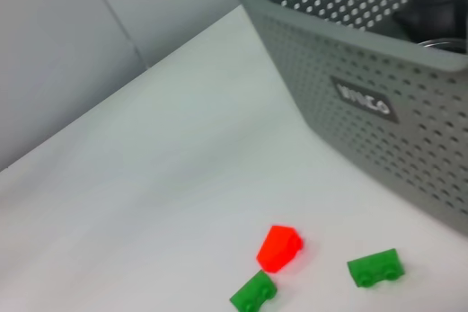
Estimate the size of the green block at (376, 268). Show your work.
Physical size ≈ 3.0 cm
Opposite edges: (352, 276), (400, 262)
Size in the image = sqrt((400 - 352)^2 + (276 - 262)^2) = 50 px
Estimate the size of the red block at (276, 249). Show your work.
Physical size ≈ 3.7 cm
Opposite edges: (262, 267), (294, 228)
Size in the image = sqrt((294 - 262)^2 + (267 - 228)^2) = 50 px
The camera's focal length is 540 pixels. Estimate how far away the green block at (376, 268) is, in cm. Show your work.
Distance from the camera = focal length * physical size / size in the image = 540 * 3.0 / 50 = 32.4 cm
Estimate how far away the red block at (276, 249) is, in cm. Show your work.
Distance from the camera = focal length * physical size / size in the image = 540 * 3.7 / 50 = 40.0 cm
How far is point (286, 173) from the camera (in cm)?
47.2
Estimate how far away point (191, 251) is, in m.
0.454
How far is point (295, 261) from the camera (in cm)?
39.5
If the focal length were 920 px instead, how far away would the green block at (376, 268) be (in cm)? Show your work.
Distance from the camera = focal length * physical size / size in the image = 920 * 3.0 / 50 = 55.2 cm
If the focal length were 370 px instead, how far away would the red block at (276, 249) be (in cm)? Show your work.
Distance from the camera = focal length * physical size / size in the image = 370 * 3.7 / 50 = 27.4 cm
